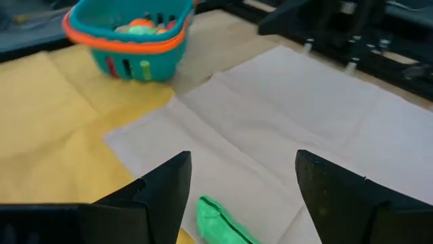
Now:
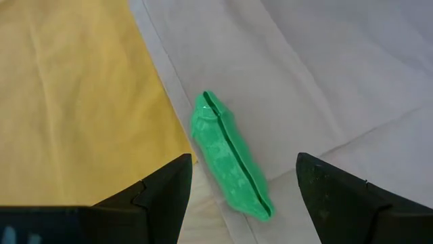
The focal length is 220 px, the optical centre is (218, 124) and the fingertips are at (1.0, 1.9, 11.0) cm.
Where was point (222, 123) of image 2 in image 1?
[224, 217]
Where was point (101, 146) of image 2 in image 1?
out of view
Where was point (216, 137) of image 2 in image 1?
[223, 229]
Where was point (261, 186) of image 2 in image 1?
out of view
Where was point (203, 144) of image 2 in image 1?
[214, 240]
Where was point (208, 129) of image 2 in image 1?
[214, 224]
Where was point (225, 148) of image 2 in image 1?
[233, 237]
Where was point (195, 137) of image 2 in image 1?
[205, 236]
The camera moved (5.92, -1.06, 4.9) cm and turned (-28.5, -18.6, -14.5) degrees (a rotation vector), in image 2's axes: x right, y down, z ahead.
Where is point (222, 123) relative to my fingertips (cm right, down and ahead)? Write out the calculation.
Match in image 1: (224, 217)
Lens distortion: small
Corrected for the turn = (224, 217) rotated by (28.5, 18.6, 14.5) degrees = (286, 112)
Shift in x = 286 - 222 = 64 px
Pixels from centre = 286 - 218 = 68 px
Depth = (focal length * move right - pixels from centre * move ahead) / shift = (220 * 5.92 - 68 * 4.9) / 64 = (1302.4 - 333.2) / 64 = 969.2 / 64 = 15.1 cm
Right of the camera = (x - centre x) * depth / focal length = (222 - 218) * 15.1 / 220 = 0.3 cm
Down from the camera = (y - centre y) * depth / focal length = (123 - 124) * 15.1 / 220 = -0.1 cm
Offset = (right, down, depth) - fingertips = (0.3, -0.1, 15.1) - (1.0, 1.9, 11.0) = (-0.7, -2.0, 4.1) cm
If I closed now, would that point be between the fingertips? no
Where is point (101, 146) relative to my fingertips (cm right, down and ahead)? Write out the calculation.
Match in image 1: out of view, so can't triangulate
Estimated depth: about 17.8 cm
Right of the camera = (x - centre x) * depth / focal length = (101 - 218) * 17.8 / 220 = -9.5 cm
Down from the camera = (y - centre y) * depth / focal length = (146 - 124) * 17.8 / 220 = 1.8 cm
Offset = (right, down, depth) - fingertips = (-9.5, 1.8, 17.8) - (1.0, 1.9, 11.0) = (-10.5, -0.1, 6.8) cm
If I closed now, would that point be between the fingertips? no
